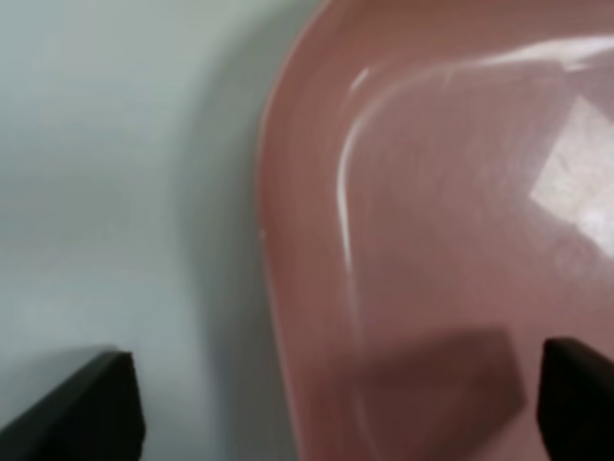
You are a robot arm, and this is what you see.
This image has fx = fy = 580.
Do you have the plate in sight? Answer in JSON.
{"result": true}

I want to know how far the spot at 448,365 is from the camera. Give it in inches. Answer in JSON.
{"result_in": 5.2}

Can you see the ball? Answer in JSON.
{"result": false}

